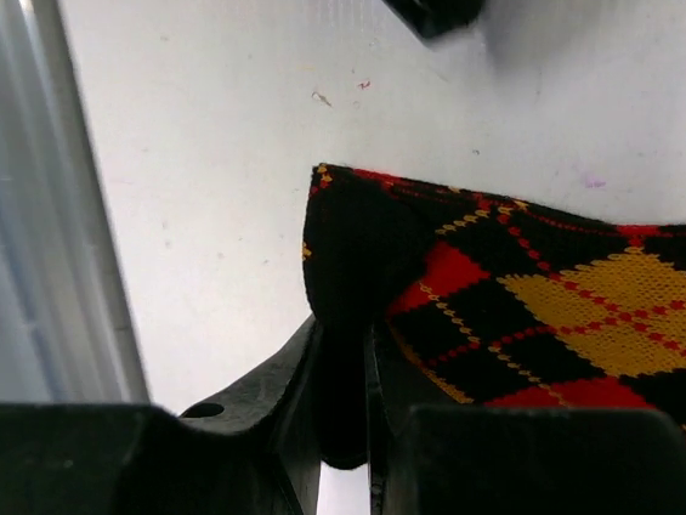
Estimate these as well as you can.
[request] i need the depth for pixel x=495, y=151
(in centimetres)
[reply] Roughly 12.2 centimetres.
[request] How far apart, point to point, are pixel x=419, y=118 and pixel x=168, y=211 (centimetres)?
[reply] The distance is about 11.0 centimetres.
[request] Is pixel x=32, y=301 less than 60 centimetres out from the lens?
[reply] yes
